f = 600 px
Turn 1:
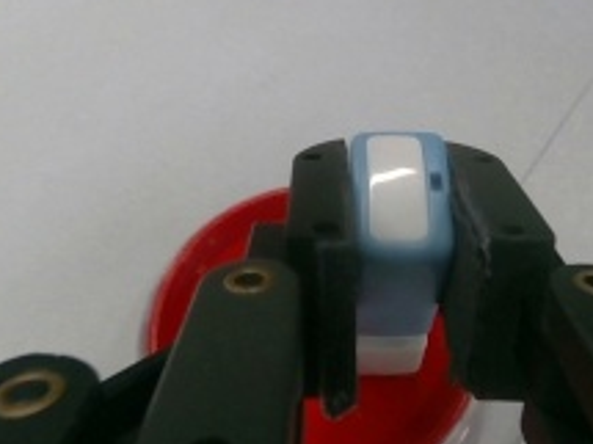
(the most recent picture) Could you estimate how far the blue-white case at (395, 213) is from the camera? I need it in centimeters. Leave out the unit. 9.7
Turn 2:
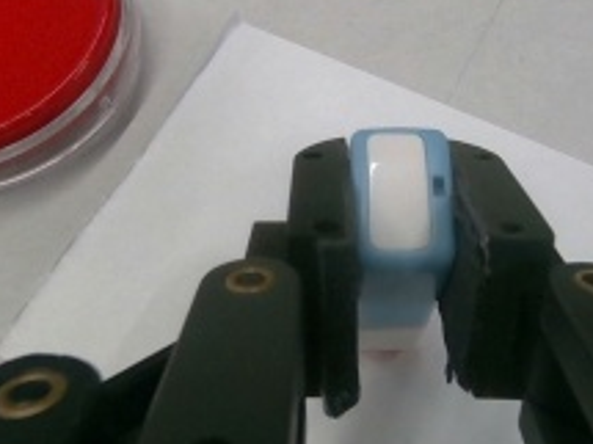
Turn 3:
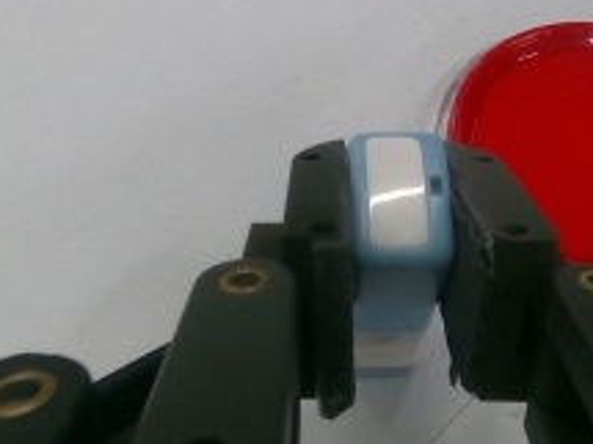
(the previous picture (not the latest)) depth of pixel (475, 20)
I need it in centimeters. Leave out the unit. 15.8
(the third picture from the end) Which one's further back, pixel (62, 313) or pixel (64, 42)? pixel (64, 42)
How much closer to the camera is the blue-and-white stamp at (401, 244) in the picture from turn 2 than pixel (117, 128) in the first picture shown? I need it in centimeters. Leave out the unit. 9.6
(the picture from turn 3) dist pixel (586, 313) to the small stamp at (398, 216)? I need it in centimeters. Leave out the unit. 3.5
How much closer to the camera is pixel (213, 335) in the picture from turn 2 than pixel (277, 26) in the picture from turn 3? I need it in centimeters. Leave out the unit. 11.0
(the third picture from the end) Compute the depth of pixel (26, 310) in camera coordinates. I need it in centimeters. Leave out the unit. 15.8
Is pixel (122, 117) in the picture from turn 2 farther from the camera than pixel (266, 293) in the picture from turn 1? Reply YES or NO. YES.
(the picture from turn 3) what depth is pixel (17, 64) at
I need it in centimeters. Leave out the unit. 18.0
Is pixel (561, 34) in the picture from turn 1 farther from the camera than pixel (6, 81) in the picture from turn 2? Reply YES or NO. YES.
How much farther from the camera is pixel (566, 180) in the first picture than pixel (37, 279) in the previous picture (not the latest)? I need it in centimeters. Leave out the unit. 3.0
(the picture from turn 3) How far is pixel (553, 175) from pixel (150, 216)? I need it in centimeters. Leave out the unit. 9.8
